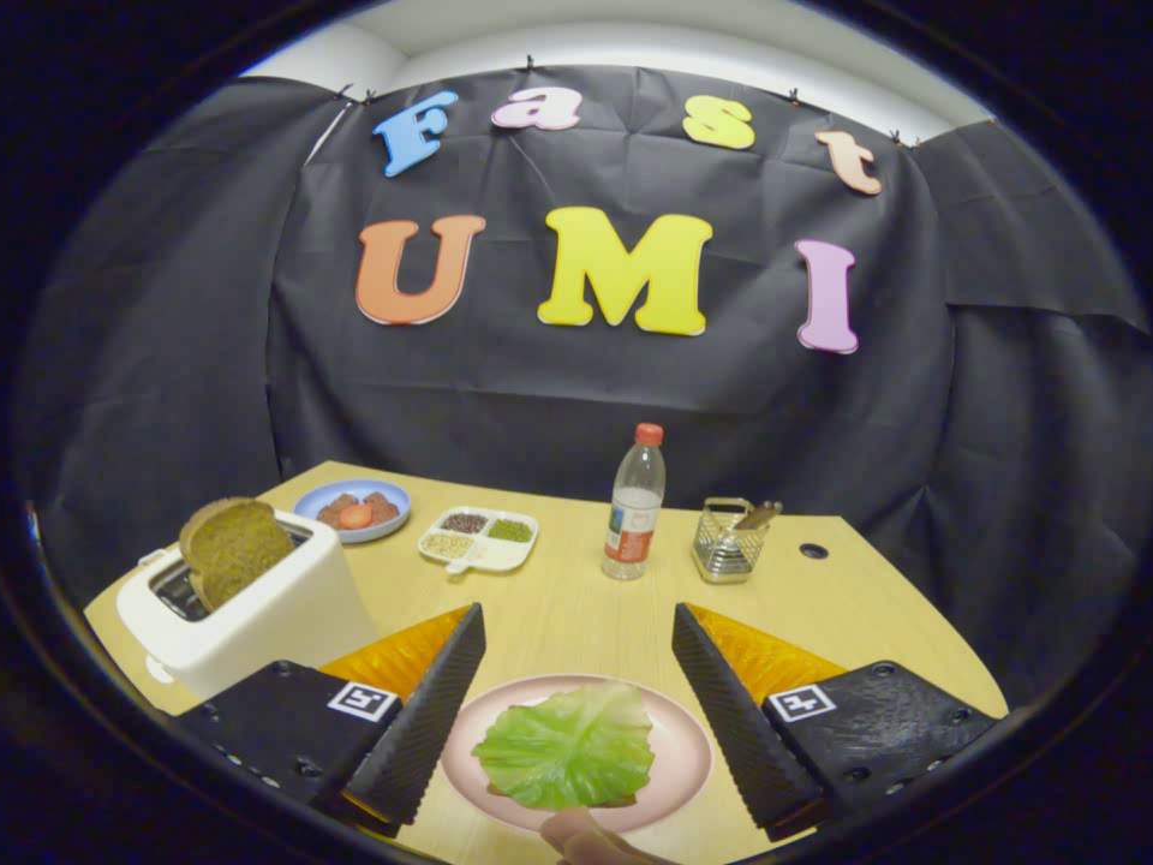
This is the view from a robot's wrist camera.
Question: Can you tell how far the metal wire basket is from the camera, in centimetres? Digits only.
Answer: 48.1

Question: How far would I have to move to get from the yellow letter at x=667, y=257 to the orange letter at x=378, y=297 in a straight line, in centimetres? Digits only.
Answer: 64.3

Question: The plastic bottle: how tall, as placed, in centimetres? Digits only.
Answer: 22.2

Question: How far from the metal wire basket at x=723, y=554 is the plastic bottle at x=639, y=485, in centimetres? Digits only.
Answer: 17.0

